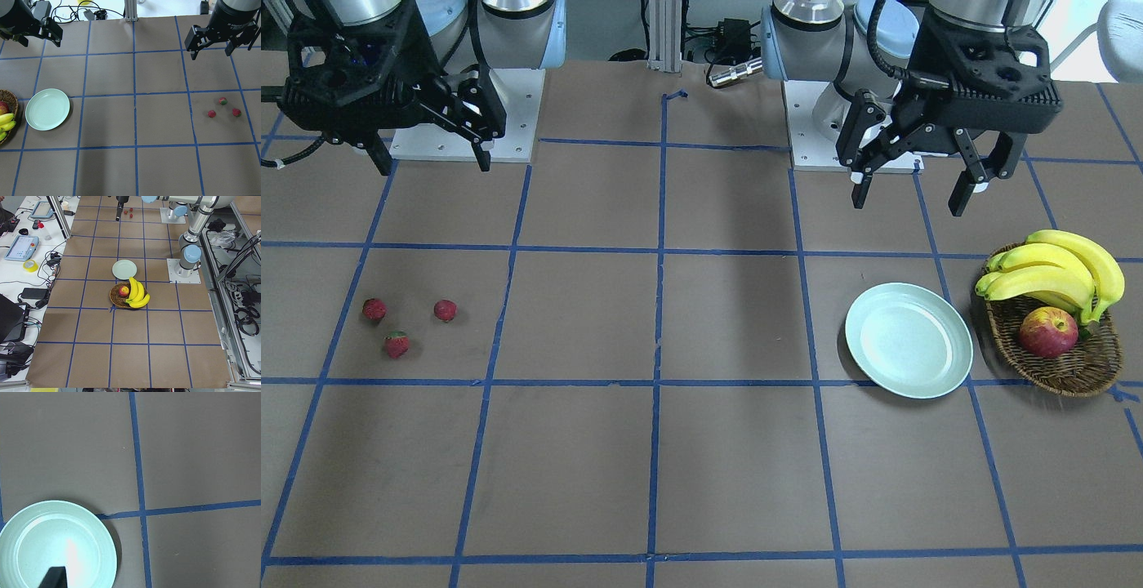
Input: What's the depth to the plate at (56, 561) in millimetres?
Output: 531
Input: Would the spot at (96, 549) be more than 1200 mm from the camera in this shot?
Output: Nope
Input: In this picture, how far from the camera is the spot at (82, 460) in millimetres?
Output: 541
Input: So how far away from us is the spot at (77, 499) in this picture in millimetres?
Output: 539
Input: How far away from the viewer does the spot at (34, 428) sit in millimetres?
Output: 545
